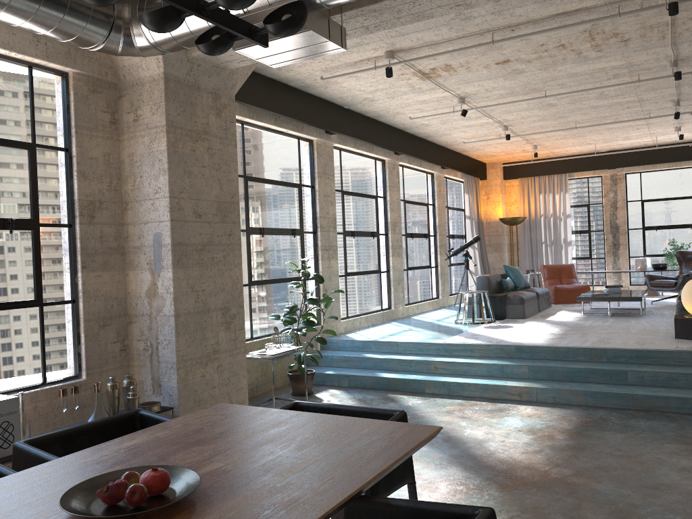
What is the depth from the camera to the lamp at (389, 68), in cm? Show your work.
Opposite edges: (388, 50), (391, 77)
Physical size parallel to the image plane ≈ 28.7 cm
Size in the image = sqrt((391 - 388)^2 + (77 - 50)^2) = 27 px
Focal length ≈ 600 px
Depth = focal length * physical size / size in the image = 600 * 28.7 / 27 = 637.8 cm
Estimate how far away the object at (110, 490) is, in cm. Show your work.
Opposite edges: (100, 500), (127, 482)
Physical size parallel to the image plane ≈ 10.5 cm
Size in the image = sqrt((127 - 100)^2 + (500 - 482)^2) = 32 px
Depth = focal length * physical size / size in the image = 600 * 10.5 / 32 = 196.9 cm
